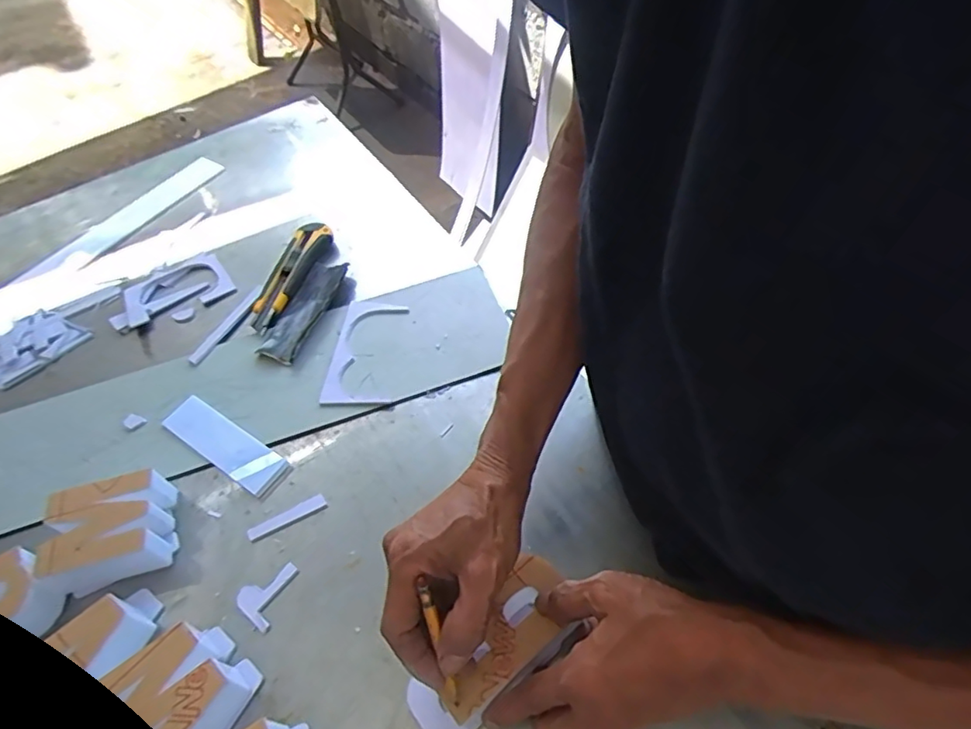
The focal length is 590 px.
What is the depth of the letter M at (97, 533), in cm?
47.9
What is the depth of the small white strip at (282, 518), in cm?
49.8
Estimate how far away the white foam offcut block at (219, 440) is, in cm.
54.3
